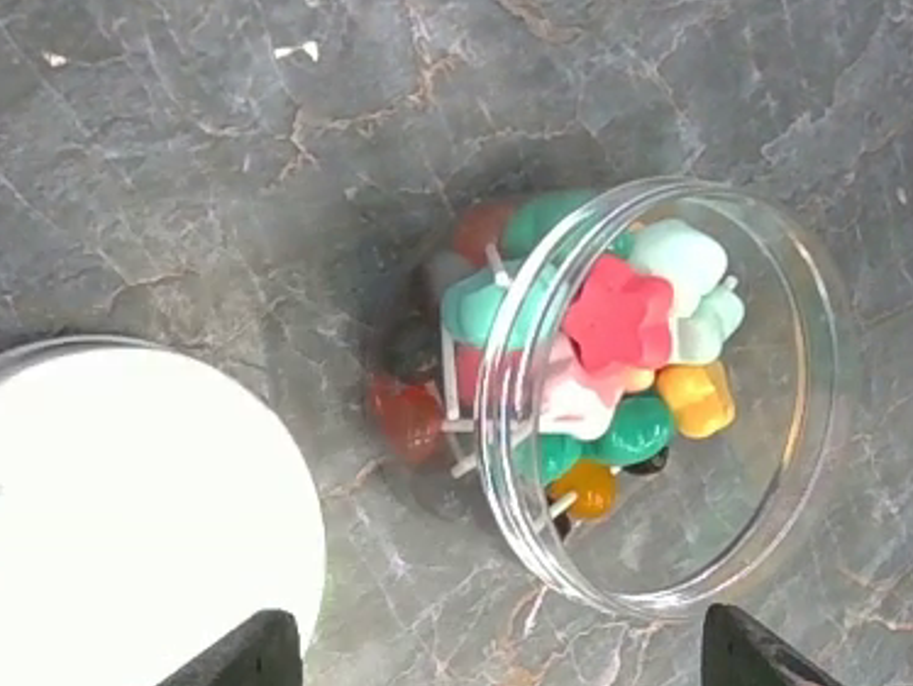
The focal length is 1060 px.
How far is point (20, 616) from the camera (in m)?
0.174
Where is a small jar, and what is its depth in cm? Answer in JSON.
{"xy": [611, 396], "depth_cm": 21.3}
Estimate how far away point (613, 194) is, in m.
0.191
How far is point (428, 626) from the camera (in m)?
0.245
